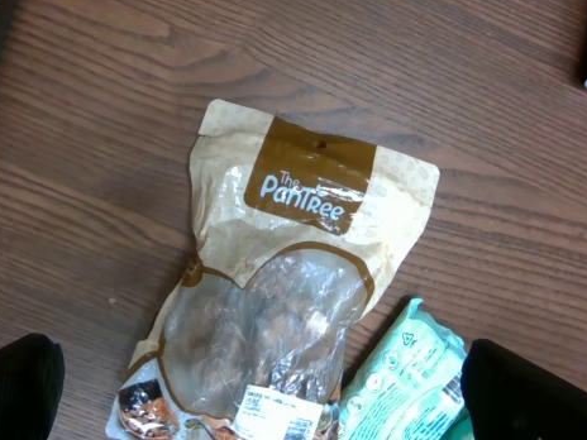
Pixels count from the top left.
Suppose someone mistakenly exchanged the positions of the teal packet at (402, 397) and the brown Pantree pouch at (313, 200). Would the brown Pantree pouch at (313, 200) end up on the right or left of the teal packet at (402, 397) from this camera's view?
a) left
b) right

b

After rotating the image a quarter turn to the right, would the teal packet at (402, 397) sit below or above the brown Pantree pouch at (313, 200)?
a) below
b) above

a

